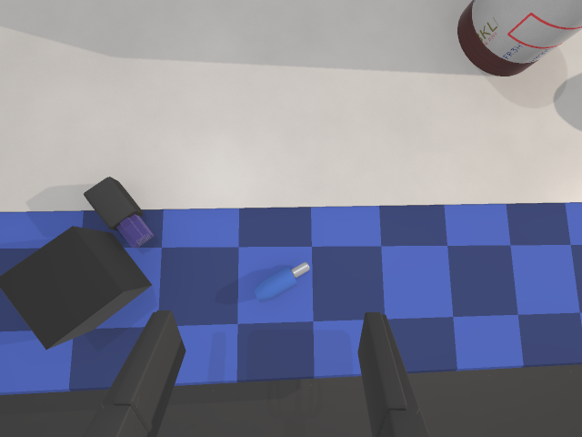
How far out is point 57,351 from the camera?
0.16 m

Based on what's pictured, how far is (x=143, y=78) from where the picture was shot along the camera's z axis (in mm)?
187

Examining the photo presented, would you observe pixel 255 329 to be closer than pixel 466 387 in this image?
Yes

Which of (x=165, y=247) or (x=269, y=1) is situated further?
(x=269, y=1)

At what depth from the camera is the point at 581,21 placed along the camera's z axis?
16.6 cm

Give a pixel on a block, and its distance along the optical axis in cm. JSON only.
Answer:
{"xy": [73, 284], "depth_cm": 13.4}

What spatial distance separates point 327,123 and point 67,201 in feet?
0.54

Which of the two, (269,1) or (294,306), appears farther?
(269,1)

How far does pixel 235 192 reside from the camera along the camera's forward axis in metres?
0.18

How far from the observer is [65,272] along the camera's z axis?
0.439 feet

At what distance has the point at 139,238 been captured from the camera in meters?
0.16

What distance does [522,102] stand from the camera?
0.21 m

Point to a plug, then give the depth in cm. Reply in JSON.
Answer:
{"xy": [279, 281], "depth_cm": 17.0}

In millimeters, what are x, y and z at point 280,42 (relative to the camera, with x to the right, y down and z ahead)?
(-7, -118, 201)

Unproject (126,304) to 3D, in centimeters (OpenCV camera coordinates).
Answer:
(-9.3, 4.9, 17.0)

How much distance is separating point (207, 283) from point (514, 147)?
22.5 cm

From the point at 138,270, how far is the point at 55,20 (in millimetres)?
165

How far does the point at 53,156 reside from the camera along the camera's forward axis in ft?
0.58

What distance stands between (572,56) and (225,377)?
330 mm
